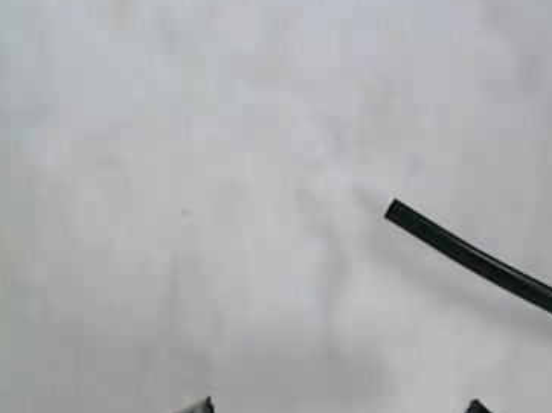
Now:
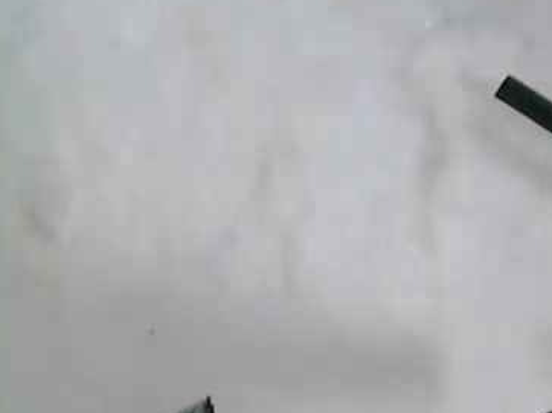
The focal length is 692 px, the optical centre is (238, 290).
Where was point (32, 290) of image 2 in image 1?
out of view
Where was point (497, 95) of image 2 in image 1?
[387, 216]
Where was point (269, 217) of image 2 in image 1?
[185, 326]
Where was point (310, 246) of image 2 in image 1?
[224, 352]
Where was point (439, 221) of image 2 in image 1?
[341, 329]
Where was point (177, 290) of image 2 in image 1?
[102, 395]
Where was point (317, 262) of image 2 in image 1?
[231, 368]
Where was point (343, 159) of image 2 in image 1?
[251, 273]
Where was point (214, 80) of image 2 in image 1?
[131, 202]
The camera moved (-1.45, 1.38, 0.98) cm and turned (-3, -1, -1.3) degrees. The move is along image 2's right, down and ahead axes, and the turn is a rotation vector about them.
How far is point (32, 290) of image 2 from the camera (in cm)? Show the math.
Match in image 1: out of view, so can't triangulate
Estimated depth ≈ 14.1 cm
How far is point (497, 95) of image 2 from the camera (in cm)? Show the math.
Match in image 1: (387, 216)
Lens distortion: small
With the camera's turn undone = (387, 216) rotated by (3, 1, 1.3) degrees = (403, 182)
Shift in x = 403 − 497 = -94 px
Pixels from centre = 403 − 238 = 165 px
Depth = (focal length × move right − pixels from centre × move ahead) / shift = (692 × (-1.45) − 165 × 0.98) / (-94) = (-1003.4 − 161.7) / (-94) = -1165.1 / (-94) = 12.4 cm
